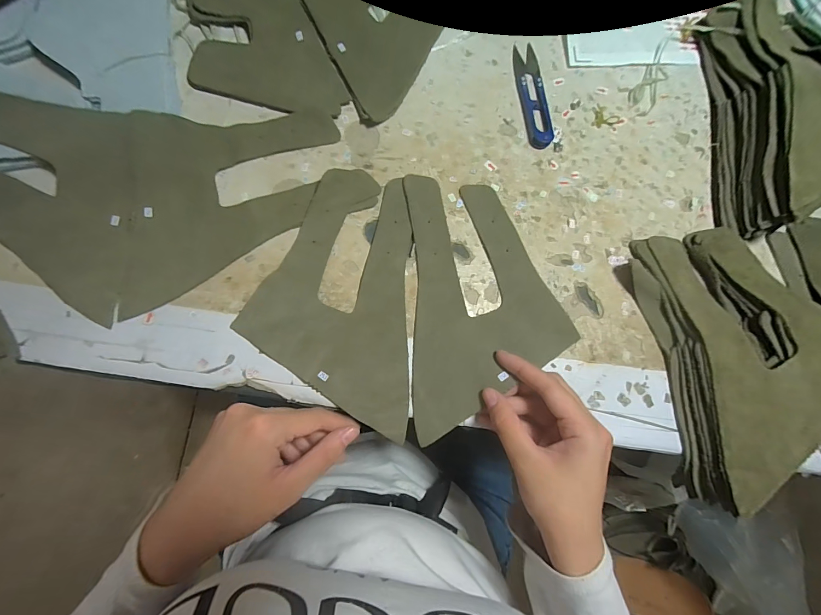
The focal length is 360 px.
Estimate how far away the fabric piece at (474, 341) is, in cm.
29.2
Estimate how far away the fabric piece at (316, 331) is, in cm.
28.5
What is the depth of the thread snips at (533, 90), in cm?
32.5
